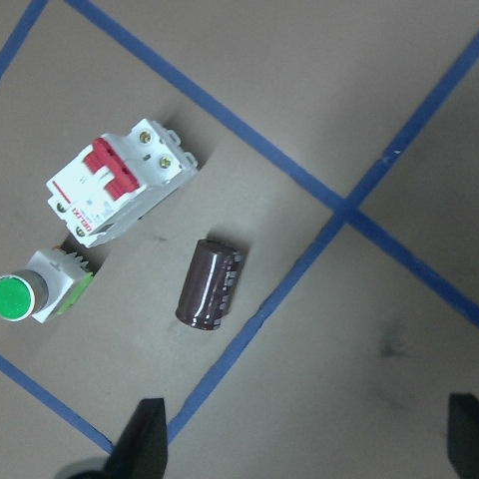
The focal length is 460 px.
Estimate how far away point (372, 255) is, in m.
0.296
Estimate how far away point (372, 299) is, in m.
0.299
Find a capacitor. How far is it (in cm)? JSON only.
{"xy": [212, 274], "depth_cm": 27.8}
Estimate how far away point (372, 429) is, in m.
0.311
